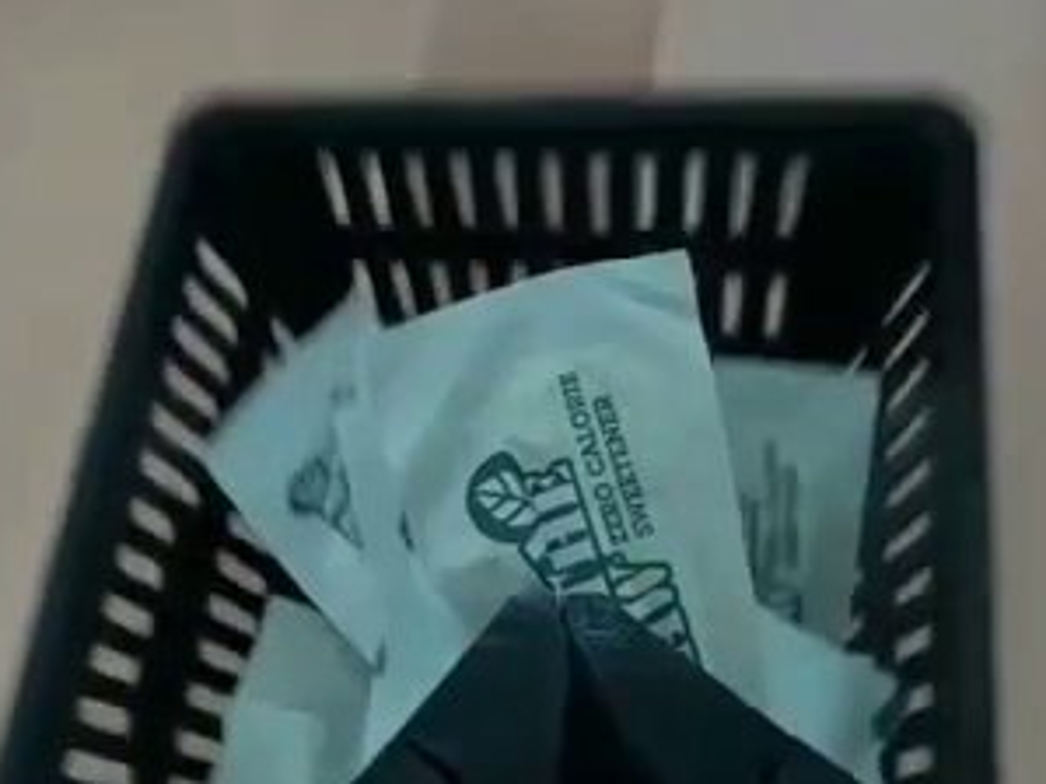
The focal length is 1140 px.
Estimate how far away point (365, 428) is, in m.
0.148
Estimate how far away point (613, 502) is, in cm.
13.4
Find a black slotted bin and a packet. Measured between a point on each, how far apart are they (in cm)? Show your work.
Black slotted bin: pixel (432, 197), depth ~ 17.6 cm
Packet: pixel (540, 390), depth ~ 13.9 cm
Gap across the image ~ 3.4 cm
Depth gap = 17.6 - 13.9 = 3.7 cm
Straight-line distance = sqrt(gap across the image**2 + depth gap**2) = sqrt(3.4**2 + 3.7**2) = 5.0 cm
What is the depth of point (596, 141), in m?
0.163
